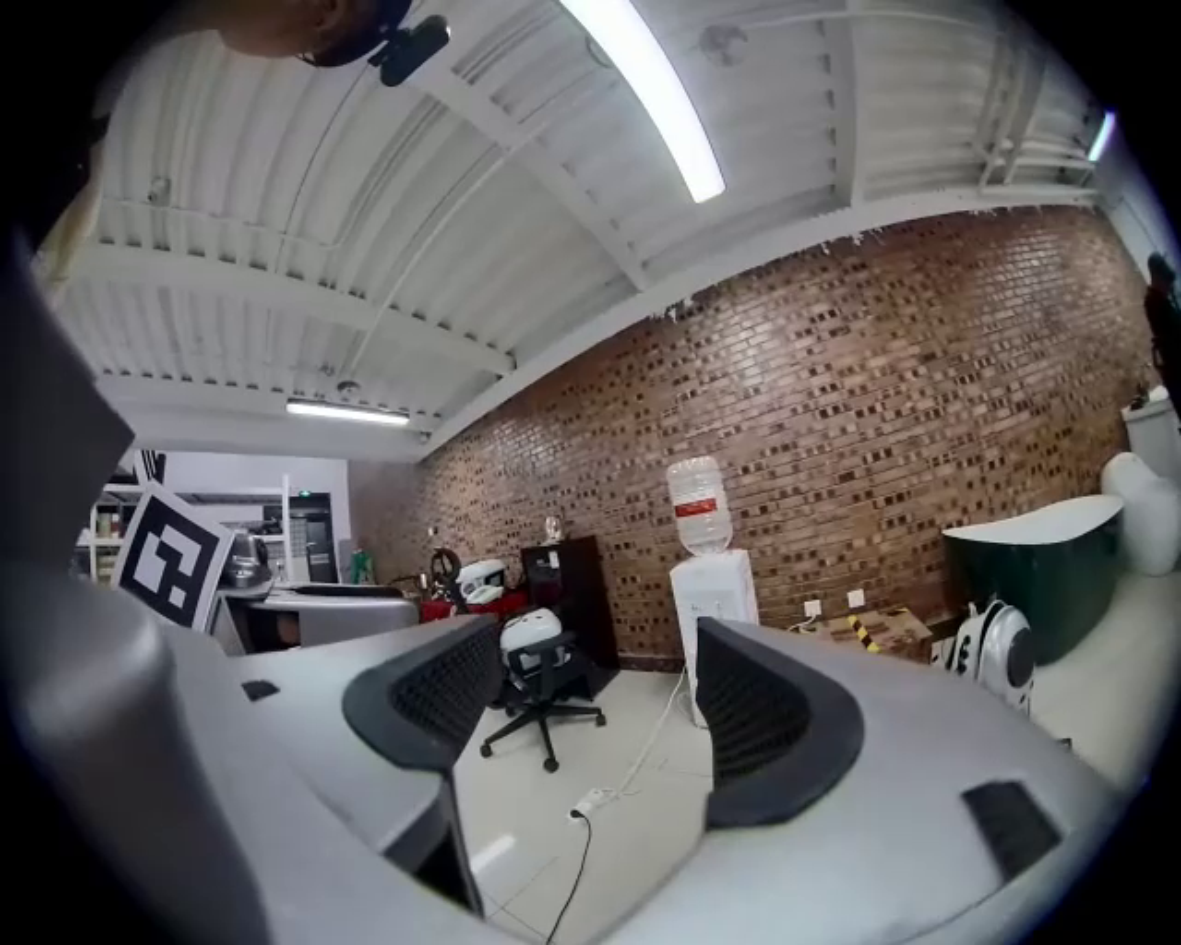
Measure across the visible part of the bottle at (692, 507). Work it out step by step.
True size ≈ 23.4 cm
Edge pixels: (674, 512), (726, 500)
Apparent size = √((726 - 674)² + (512 - 500)²) = 53 px
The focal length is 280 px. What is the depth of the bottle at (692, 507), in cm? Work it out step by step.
Depth = focal length · true size / apparent size = 280 · 23.4 / 53 = 123.6 cm
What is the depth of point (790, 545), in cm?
132.7
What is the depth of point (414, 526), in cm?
363.5
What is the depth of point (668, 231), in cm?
154.5
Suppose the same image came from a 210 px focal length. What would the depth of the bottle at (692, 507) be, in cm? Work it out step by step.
Depth = focal length · true size / apparent size = 210 · 23.4 / 53 = 92.7 cm
